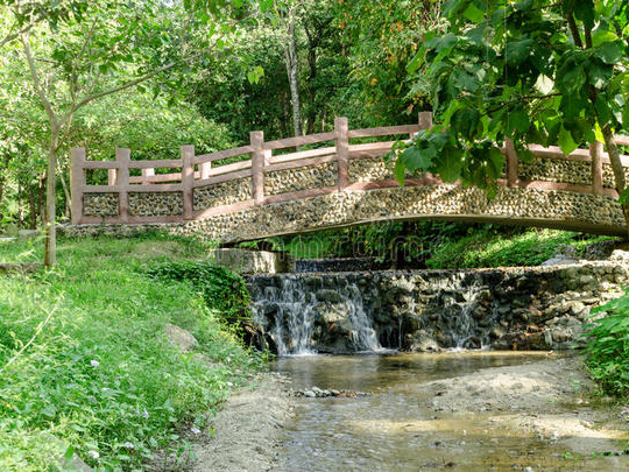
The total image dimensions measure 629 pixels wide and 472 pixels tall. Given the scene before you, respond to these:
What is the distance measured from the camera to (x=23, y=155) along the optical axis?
24523 millimetres

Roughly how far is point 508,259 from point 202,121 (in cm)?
1128

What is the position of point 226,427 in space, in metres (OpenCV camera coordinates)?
(-0.71, 1.54, 5.04)

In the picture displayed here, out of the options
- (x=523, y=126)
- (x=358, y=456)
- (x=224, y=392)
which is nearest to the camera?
(x=523, y=126)

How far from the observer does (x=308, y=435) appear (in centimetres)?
528

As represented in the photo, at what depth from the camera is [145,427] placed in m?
4.03

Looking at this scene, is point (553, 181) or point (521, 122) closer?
point (521, 122)

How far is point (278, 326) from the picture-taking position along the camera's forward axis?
11755 mm

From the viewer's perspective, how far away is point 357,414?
6.04m

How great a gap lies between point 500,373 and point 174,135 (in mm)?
15409

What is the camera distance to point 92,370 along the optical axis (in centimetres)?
457

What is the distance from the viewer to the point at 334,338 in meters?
11.5

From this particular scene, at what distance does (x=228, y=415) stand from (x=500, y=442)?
2244 millimetres

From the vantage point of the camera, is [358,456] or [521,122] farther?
[358,456]

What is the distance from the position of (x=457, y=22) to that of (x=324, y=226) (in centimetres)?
1081

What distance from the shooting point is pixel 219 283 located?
1124cm

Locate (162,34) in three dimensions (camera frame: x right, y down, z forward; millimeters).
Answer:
(-1966, -2607, 8112)

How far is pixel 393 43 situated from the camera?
1536cm

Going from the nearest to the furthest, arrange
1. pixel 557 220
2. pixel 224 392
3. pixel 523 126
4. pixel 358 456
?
1. pixel 523 126
2. pixel 358 456
3. pixel 224 392
4. pixel 557 220

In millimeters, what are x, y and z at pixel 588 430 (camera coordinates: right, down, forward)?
(2159, 1531, 4878)

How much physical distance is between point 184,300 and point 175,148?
1212cm

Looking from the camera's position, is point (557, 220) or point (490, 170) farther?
point (557, 220)

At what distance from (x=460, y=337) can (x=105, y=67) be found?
25.1 feet
